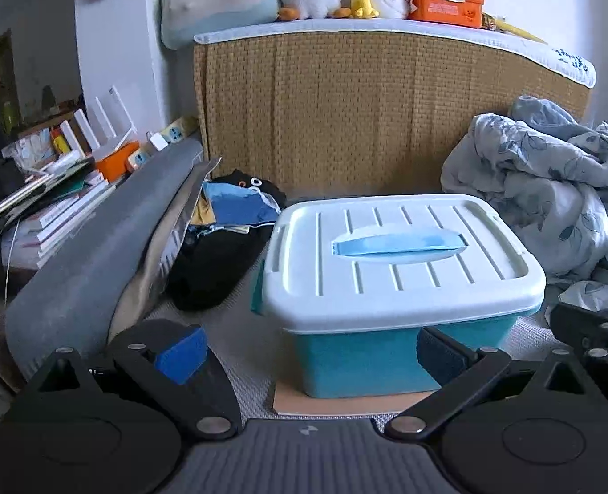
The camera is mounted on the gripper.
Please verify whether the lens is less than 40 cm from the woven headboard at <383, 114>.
No
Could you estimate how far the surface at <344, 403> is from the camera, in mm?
342 mm
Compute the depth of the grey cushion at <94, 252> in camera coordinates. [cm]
37.0 cm
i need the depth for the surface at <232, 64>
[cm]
69.4 cm
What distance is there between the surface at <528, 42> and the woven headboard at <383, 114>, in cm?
50.3 cm
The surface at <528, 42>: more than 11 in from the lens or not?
Yes
